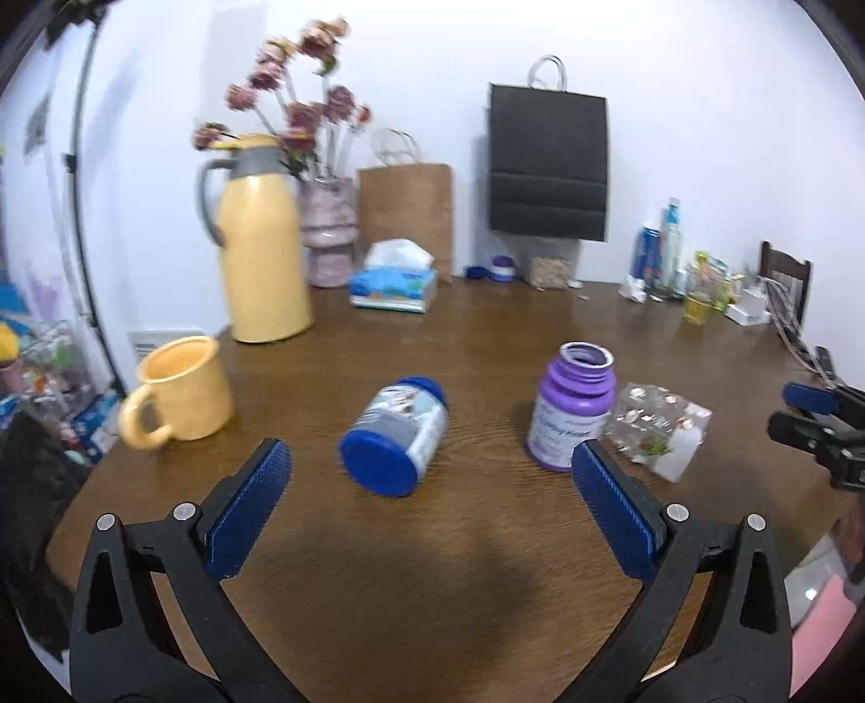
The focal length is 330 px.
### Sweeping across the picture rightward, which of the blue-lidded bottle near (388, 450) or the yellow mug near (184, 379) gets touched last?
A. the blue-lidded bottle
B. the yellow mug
A.

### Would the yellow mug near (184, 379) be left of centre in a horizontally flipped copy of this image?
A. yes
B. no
B.

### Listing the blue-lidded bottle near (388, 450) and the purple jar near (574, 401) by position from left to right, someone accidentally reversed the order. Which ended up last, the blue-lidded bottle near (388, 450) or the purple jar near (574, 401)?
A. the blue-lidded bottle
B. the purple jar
A.

